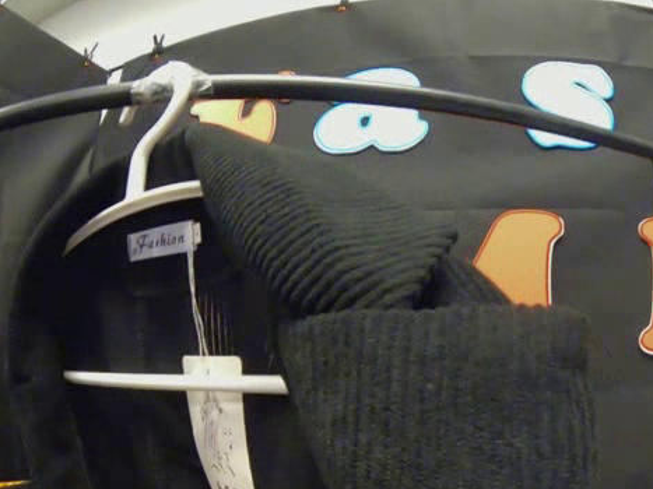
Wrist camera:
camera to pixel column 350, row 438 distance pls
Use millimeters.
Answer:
106
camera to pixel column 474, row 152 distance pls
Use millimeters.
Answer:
882
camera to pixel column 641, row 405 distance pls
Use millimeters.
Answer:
668
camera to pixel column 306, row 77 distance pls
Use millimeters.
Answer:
276
